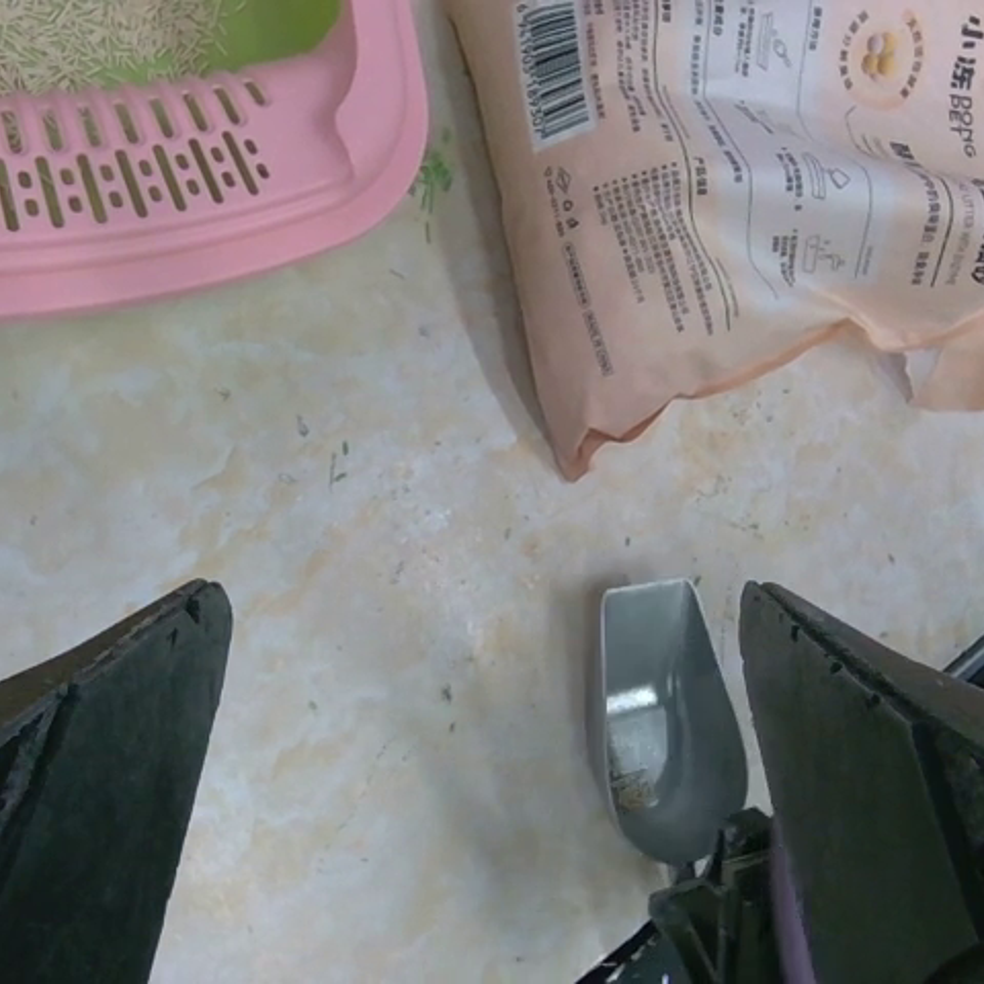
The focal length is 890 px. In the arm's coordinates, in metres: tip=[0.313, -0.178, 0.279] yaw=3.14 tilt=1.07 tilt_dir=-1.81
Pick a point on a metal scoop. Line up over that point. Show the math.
Metal scoop: pixel (663, 726)
Where the gripper would land: (246, 620)
Error right in the image ≈ 0.218 m
Error up in the image ≈ -0.055 m
Image right, in the arm's axes = (cos(yaw), sin(yaw)) = (cos(3.14), sin(3.14)) = (-1.000, 0.002)
Image up, in the arm's axes = (-sin(yaw), cos(yaw)) = (-0.002, -1.000)
Move = error right * image right + error up * image up = 0.218 * (-1.000, 0.002) + (-0.055) * (-0.002, -1.000) = (-0.218, 0.055) m
Goal = tip + move = (0.313, -0.178) + (-0.218, 0.055) = (0.095, -0.123) m
Length of the move = sqrt((-0.218)^2 + 0.055^2) = 0.225 m
Lined up before the move (within 0.02 m)? 0.225 >= 0.02, so no
